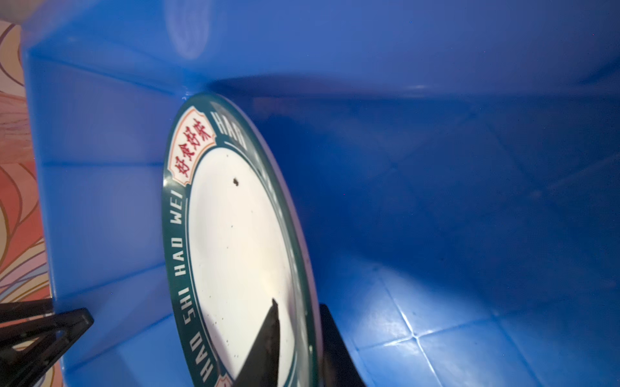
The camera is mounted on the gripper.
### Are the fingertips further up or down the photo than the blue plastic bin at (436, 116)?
Down.

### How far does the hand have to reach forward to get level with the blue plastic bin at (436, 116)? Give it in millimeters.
35mm.

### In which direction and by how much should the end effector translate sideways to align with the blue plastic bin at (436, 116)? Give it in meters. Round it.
Right: 0.06m.

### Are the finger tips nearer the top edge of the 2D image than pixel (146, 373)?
Yes.

